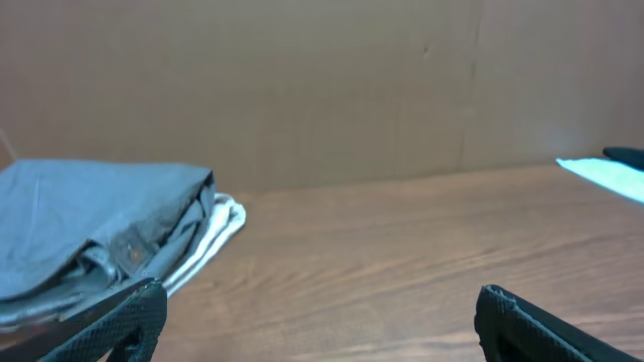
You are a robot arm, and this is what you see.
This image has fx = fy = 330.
<question>How far is the point at (x=424, y=67) from me, looking through this camera? No need to be exact.</question>
<answer>approx. 23 inches</answer>
<question>Looking at this photo, what's the depth of the brown wall at (x=322, y=92)? No need to be exact.</question>
<answer>approx. 22 inches</answer>
<question>From the camera's point of view, which is nearer: the point at (x=27, y=243) or the point at (x=238, y=68)?</question>
<answer>the point at (x=27, y=243)</answer>
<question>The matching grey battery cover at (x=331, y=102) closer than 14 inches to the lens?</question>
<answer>I don't see the matching grey battery cover anywhere in the frame.</answer>
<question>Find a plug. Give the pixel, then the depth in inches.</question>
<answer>The camera can't see the plug from here.</answer>
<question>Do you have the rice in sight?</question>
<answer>no</answer>
